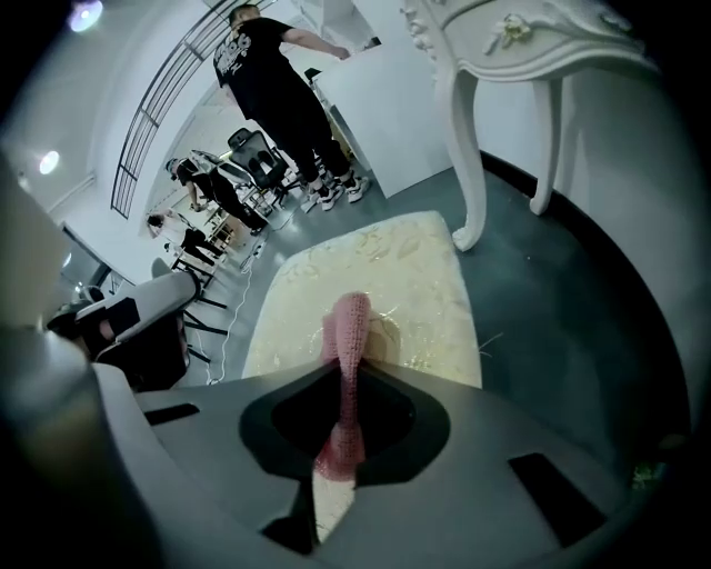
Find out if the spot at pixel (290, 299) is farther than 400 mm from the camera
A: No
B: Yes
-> A: No
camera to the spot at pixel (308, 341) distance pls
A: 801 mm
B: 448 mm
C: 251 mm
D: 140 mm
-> D: 140 mm
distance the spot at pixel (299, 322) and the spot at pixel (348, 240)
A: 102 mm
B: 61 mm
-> A: 102 mm
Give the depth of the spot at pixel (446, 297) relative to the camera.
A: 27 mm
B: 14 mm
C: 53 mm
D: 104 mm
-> D: 104 mm
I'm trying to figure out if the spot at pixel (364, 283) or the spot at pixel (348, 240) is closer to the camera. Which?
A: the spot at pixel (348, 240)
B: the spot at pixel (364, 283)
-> B: the spot at pixel (364, 283)
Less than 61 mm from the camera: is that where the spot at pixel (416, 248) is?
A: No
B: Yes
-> A: No
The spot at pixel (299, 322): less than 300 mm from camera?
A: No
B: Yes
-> B: Yes
